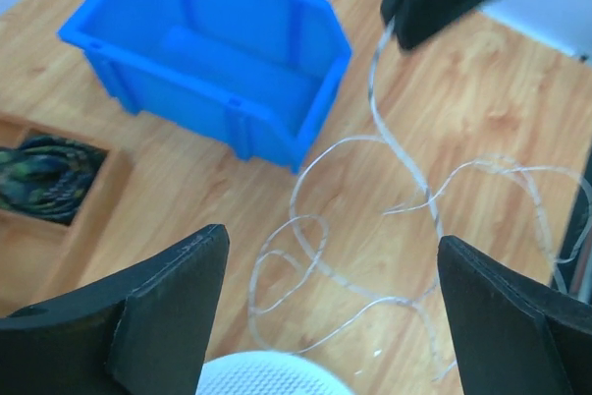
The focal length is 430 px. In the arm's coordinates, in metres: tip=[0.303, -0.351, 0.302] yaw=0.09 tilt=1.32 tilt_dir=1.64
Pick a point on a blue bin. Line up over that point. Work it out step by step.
Blue bin: pixel (214, 45)
Going straight down, the gripper lands at: (303, 334)
Offset right in the image ≈ -0.127 m
Offset up in the image ≈ 0.331 m
Image right, in the arm's axes = (cos(yaw), sin(yaw)) = (cos(0.09), sin(0.09)) = (0.996, 0.090)
Image up, in the arm's axes = (-sin(yaw), cos(yaw)) = (-0.090, 0.996)
Move = offset right × image right + offset up × image up = -0.127 × (0.996, 0.090) + 0.331 × (-0.090, 0.996) = (-0.156, 0.318) m
Goal = tip + move = (0.303, -0.351) + (-0.156, 0.318) = (0.147, -0.033) m
Distance to move = √((-0.156)² + 0.318²) = 0.354 m
Lined up to begin with (within 0.02 m)? 0.354 ≥ 0.02, so no
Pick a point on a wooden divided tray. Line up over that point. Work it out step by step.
Wooden divided tray: pixel (12, 261)
Going straight down, the gripper lands at: (303, 334)
Offset right in the image ≈ -0.277 m
Offset up in the image ≈ 0.054 m
Image right, in the arm's axes = (cos(yaw), sin(yaw)) = (cos(0.09), sin(0.09)) = (0.996, 0.090)
Image up, in the arm's axes = (-sin(yaw), cos(yaw)) = (-0.090, 0.996)
Move = offset right × image right + offset up × image up = -0.277 × (0.996, 0.090) + 0.054 × (-0.090, 0.996) = (-0.281, 0.029) m
Goal = tip + move = (0.303, -0.351) + (-0.281, 0.029) = (0.022, -0.322) m
Distance to move = √((-0.281)² + 0.029²) = 0.282 m
Lined up to begin with (within 0.02 m)? 0.282 ≥ 0.02, so no
